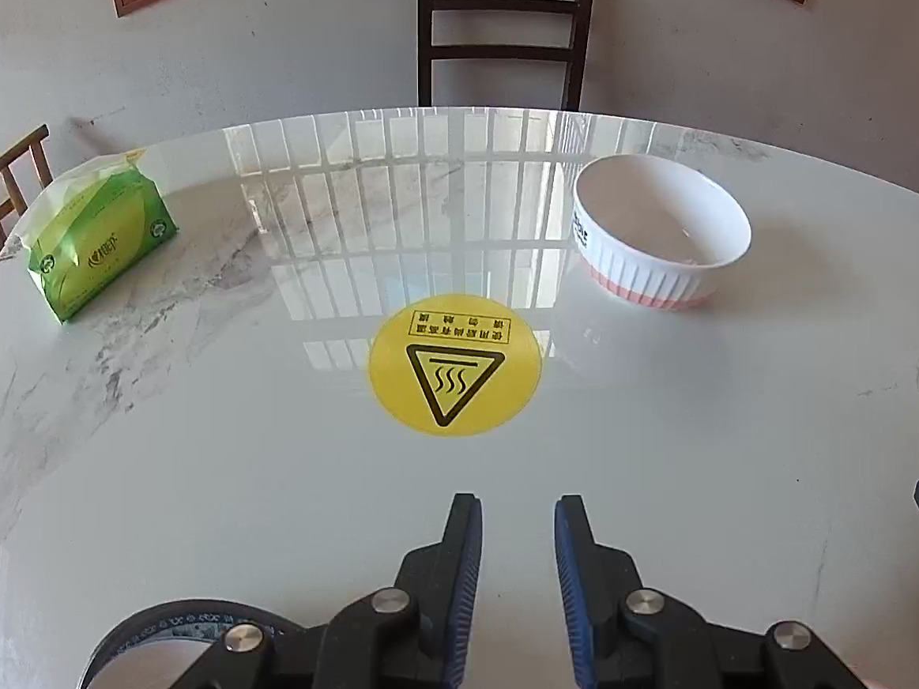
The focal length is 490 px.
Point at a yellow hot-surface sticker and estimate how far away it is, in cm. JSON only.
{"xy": [455, 364], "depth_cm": 26.9}
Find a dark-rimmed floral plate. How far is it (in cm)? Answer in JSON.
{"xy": [153, 655], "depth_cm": 13.2}
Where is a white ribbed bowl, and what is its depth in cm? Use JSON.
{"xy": [663, 232], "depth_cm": 32.4}
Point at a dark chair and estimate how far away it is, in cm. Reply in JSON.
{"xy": [504, 53], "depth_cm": 82.4}
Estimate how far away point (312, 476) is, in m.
0.226
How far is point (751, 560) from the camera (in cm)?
21.5
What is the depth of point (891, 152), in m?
1.024
